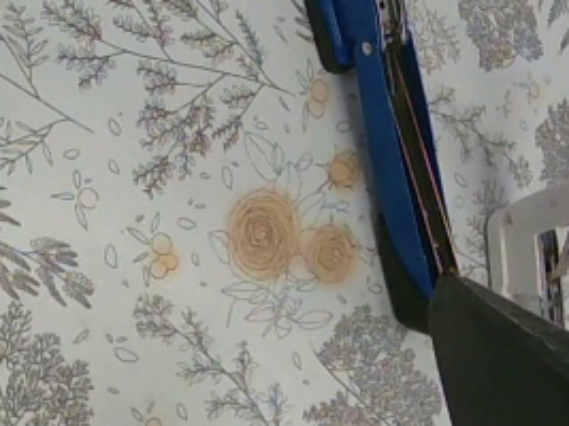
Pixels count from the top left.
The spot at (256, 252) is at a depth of 359 millimeters.
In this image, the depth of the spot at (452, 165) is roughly 442 millimeters.
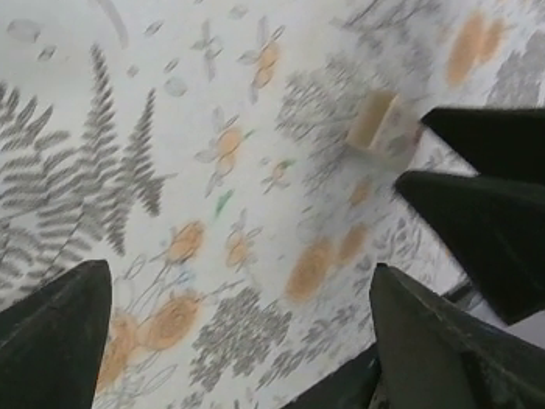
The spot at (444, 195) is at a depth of 270 millimeters.
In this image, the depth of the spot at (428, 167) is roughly 423 millimeters.
